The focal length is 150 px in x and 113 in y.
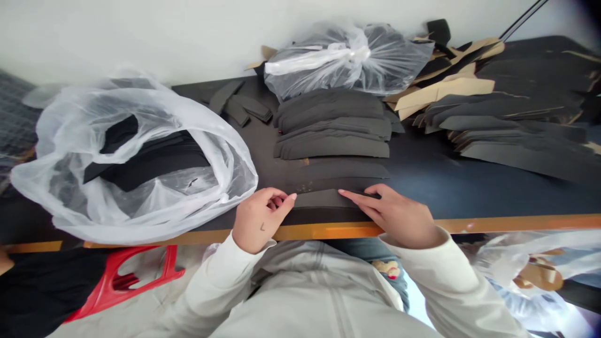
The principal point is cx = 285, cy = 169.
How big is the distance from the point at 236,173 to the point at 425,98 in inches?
17.83

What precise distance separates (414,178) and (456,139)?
0.135 metres

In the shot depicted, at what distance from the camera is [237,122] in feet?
1.269

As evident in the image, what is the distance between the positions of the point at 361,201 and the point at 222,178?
254mm

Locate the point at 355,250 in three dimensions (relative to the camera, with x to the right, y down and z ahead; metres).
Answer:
(0.166, 0.255, 0.354)

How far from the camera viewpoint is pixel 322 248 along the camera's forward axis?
1.162ft

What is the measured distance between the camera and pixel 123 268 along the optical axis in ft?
3.255

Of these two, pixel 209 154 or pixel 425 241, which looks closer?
pixel 425 241

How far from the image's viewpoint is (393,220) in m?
0.211

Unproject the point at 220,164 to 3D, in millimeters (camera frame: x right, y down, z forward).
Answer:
(-130, -12, 297)

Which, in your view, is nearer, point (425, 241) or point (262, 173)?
point (425, 241)

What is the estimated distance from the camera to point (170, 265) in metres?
0.885

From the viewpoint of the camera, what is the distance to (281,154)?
0.323m

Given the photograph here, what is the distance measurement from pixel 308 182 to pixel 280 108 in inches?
8.25

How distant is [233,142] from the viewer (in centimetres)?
31.0

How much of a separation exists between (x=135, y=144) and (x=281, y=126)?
0.294 meters

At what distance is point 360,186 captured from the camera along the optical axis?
28.8 cm

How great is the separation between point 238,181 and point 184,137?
0.169m

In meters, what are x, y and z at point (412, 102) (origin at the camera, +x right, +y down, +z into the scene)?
(0.273, -0.190, 0.323)

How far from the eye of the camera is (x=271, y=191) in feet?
0.830
